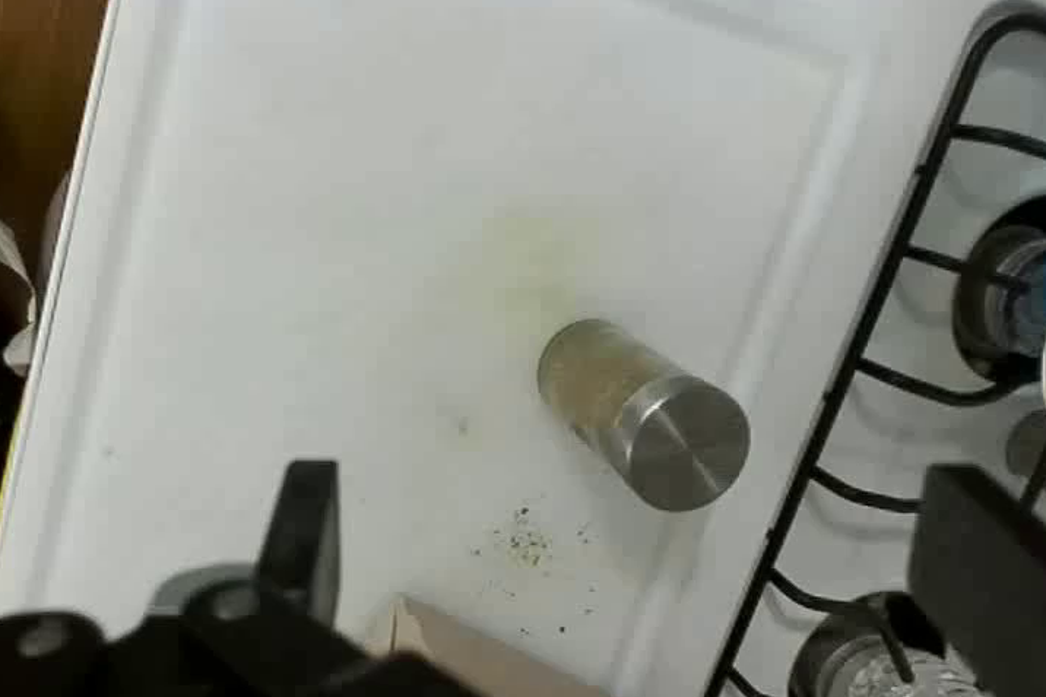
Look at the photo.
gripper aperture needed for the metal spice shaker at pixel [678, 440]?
3.9 centimetres.
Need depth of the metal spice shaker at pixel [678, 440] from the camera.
35.0 centimetres.
